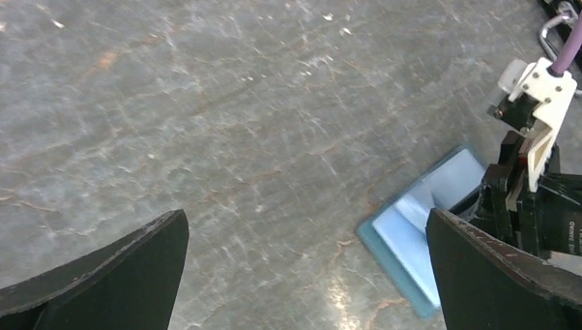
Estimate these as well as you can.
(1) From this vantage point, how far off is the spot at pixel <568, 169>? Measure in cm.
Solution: The depth is 45.4 cm.
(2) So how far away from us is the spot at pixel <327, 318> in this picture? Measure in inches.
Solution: Close to 14.2 in.
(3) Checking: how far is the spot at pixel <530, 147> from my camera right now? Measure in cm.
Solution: Looks like 25.6 cm.
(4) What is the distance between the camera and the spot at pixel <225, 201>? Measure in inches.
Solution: The depth is 14.9 in.
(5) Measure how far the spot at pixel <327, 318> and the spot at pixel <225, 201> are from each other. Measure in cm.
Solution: ~13.6 cm
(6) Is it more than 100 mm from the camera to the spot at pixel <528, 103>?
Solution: yes
